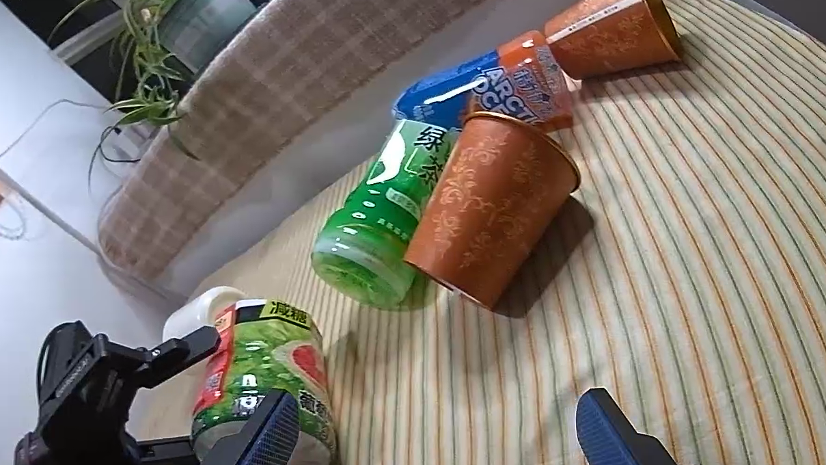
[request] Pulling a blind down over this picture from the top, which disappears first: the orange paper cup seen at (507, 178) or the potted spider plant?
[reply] the potted spider plant
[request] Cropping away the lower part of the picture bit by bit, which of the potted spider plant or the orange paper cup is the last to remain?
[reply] the potted spider plant
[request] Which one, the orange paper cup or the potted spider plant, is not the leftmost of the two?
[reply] the orange paper cup
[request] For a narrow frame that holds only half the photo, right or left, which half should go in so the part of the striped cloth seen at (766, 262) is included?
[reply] right
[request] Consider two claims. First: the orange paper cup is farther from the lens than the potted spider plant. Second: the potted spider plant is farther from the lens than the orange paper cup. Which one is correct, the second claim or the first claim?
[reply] the second claim
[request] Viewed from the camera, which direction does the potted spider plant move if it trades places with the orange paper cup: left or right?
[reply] right
